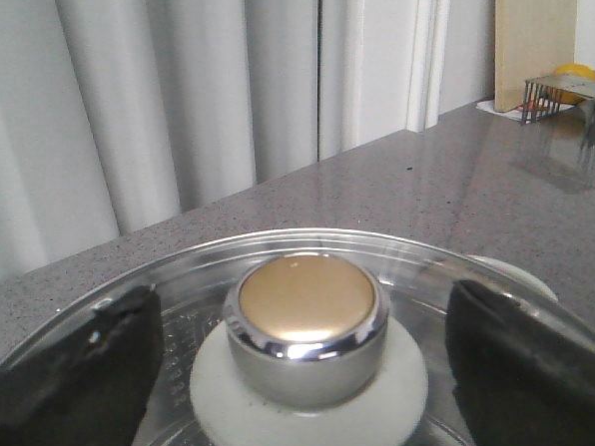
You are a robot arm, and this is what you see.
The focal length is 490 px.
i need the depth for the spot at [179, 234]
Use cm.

Roughly 52.4 centimeters.

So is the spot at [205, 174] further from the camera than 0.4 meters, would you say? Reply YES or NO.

YES

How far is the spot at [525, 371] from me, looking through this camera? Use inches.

Approximately 3.3 inches.

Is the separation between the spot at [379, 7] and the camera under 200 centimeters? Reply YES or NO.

YES

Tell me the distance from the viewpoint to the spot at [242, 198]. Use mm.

That's 600 millimeters.

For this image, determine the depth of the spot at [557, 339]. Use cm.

Somewhere near 8.6 centimeters.

